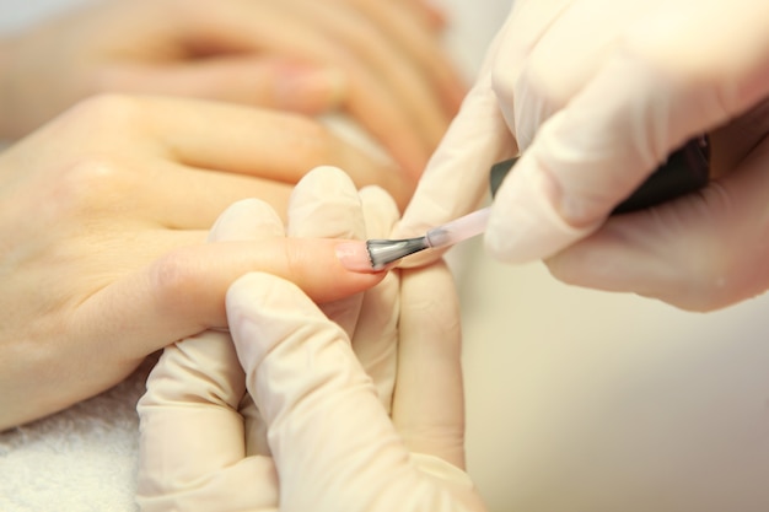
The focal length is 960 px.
How far does the brush handle at 656,184 lie from the point of view of this shot? A rough figure will do. roughly 19cm
I want to know how far the nail polish brush at 428,240 is from the camera. A rough figure will do. roughly 21cm
Is the spot at pixel 15,289 nearer than 20cm to the camera or not? True or false? false
How far is the spot at pixel 15,289 located from the nail polish brush at 428,240? A rough figure will do. roughly 11cm
Taking depth into account, what's the distance between the spot at pixel 220,117 and the brush handle at 656,184? A rough figure will do. roughly 14cm
What is the distance between the camera and the spot at pixel 177,166? A rough figure will do. roughly 26cm
Does the spot at pixel 220,117 sit beyond the 70cm mark from the camera? True or false? false
Is the spot at pixel 482,341 nearer than 40cm to the camera or not? True or false? true
